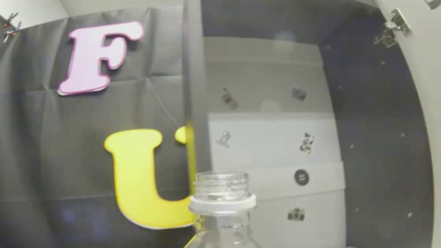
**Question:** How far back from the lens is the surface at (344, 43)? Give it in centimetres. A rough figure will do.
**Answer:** 30

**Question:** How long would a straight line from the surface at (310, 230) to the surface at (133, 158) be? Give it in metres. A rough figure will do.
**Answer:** 0.34

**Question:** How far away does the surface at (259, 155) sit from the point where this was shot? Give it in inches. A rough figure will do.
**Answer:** 12

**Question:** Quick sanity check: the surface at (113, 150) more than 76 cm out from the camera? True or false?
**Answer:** False

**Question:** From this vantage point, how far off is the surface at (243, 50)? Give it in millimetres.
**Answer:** 335

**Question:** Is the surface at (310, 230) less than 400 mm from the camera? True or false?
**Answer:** True

